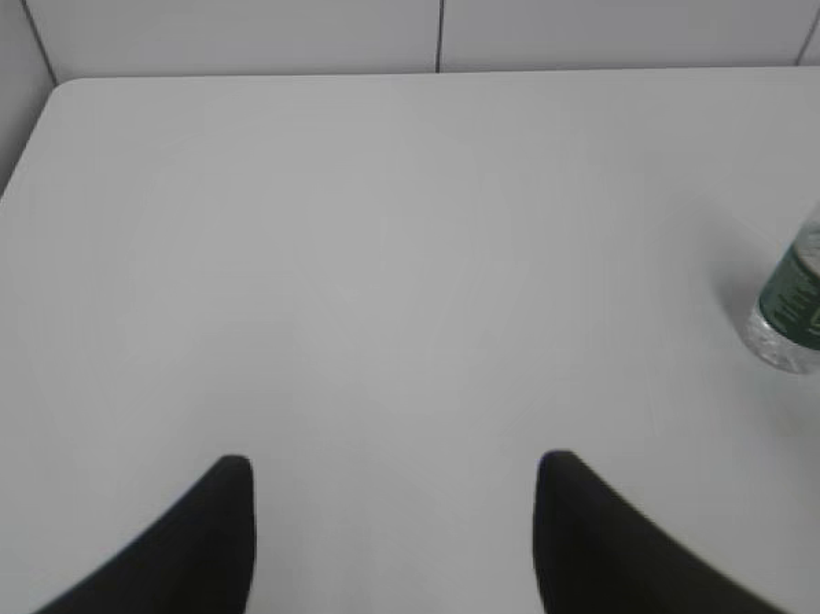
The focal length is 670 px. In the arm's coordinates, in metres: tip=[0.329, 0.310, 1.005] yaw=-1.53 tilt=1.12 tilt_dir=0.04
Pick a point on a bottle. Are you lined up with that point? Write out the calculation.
Bottle: pixel (782, 333)
Spot straight below the gripper: below the image
Error right in the image ≈ 0.261 m
Error up in the image ≈ 0.240 m
Image right, in the arm's axes = (cos(yaw), sin(yaw)) = (cos(-1.53), sin(-1.53)) = (0.041, -0.999)
Image up, in the arm's axes = (-sin(yaw), cos(yaw)) = (0.999, 0.041)
Move = error right × image right + error up × image up = 0.261 × (0.041, -0.999) + 0.240 × (0.999, 0.041) = (0.250, -0.251) m
Target = tip + move = (0.329, 0.310) + (0.250, -0.251) = (0.579, 0.059) m
Length of the move = √(0.250² + (-0.251)²) = 0.354 m
Lined up (within 0.02 m)? 0.354 ≥ 0.02, so no
